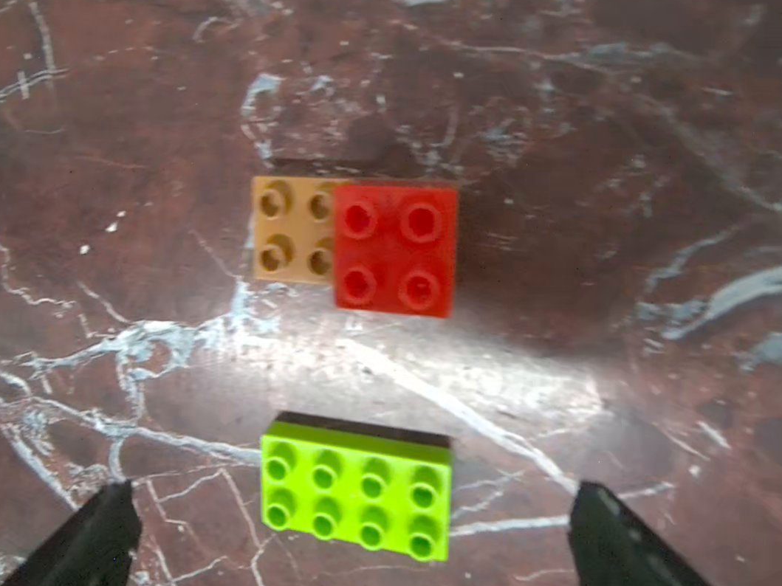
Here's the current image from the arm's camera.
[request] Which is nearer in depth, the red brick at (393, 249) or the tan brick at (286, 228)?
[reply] the red brick
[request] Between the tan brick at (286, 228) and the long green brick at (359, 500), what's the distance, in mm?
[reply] approximately 88 millimetres
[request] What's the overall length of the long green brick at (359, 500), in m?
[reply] approximately 0.062 metres
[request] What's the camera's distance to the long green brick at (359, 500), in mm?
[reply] approximately 166 millimetres
